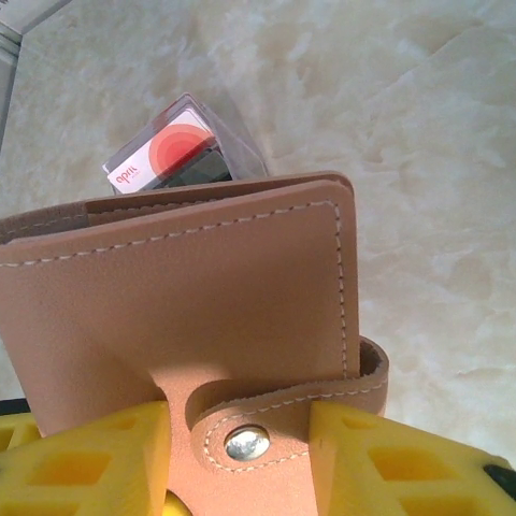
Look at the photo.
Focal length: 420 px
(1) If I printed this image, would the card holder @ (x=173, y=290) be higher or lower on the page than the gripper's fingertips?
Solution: The card holder @ (x=173, y=290) is higher in the image.
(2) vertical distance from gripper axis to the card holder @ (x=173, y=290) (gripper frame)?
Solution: I'd say 3.6 cm up.
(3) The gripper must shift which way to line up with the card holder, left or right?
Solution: Looks like left.
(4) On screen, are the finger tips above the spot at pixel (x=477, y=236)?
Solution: No.
